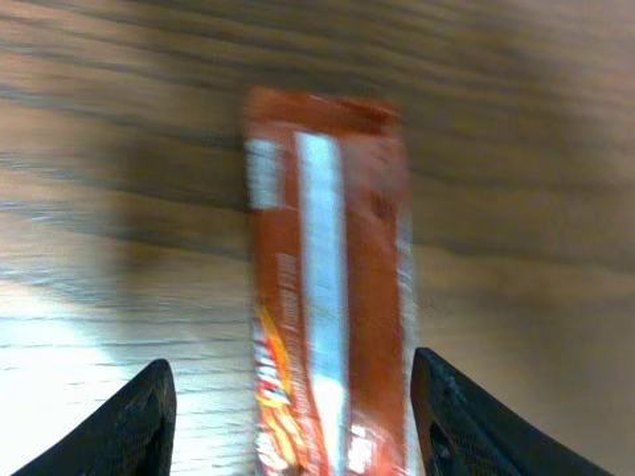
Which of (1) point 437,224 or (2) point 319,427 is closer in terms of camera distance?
(2) point 319,427

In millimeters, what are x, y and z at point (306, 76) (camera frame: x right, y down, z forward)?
(-4, -53, 140)

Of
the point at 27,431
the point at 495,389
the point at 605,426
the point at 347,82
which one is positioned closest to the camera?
the point at 27,431

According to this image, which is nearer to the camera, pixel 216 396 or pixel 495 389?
pixel 216 396

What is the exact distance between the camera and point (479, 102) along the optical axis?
0.17 m

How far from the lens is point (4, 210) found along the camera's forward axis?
0.363 ft

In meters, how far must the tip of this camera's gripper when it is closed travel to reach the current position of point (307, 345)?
0.03

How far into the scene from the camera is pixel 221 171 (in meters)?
0.13

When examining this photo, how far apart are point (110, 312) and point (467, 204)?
130mm

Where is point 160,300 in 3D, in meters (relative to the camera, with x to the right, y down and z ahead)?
(-0.048, 0.019, 0.127)

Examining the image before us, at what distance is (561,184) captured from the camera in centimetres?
18.3

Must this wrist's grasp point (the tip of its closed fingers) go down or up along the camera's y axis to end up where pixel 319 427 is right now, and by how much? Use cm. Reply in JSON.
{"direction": "down", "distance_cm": 2.1}

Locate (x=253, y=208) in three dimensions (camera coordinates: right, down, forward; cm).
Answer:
(-2.1, -1.0, 13.6)

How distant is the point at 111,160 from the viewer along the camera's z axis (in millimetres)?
120

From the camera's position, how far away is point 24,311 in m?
0.11

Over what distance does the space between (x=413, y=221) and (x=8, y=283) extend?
0.13 m

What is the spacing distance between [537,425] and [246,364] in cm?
13.0

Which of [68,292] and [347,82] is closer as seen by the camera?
[68,292]

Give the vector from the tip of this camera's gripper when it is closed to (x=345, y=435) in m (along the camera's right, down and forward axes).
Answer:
(0.016, 0.023, 0.032)

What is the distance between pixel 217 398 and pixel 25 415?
0.06 metres

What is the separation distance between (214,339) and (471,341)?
3.91 inches

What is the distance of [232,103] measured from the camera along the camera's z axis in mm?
132

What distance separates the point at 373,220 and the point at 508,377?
0.10m

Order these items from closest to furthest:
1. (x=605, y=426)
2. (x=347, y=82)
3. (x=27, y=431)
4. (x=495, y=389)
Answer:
(x=27, y=431), (x=347, y=82), (x=495, y=389), (x=605, y=426)

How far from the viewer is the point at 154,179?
0.12m

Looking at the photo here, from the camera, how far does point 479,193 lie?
0.17m

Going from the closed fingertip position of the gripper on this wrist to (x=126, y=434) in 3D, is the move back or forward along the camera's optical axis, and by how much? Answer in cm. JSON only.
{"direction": "back", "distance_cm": 2.8}
